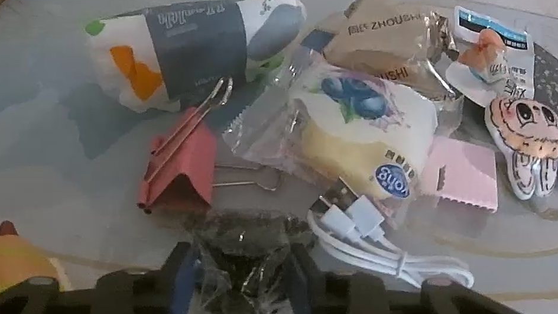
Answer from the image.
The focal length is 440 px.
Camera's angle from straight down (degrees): 42°
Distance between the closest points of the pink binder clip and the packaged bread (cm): 3 centimeters
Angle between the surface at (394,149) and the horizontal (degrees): 26°
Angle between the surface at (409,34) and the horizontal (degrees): 26°
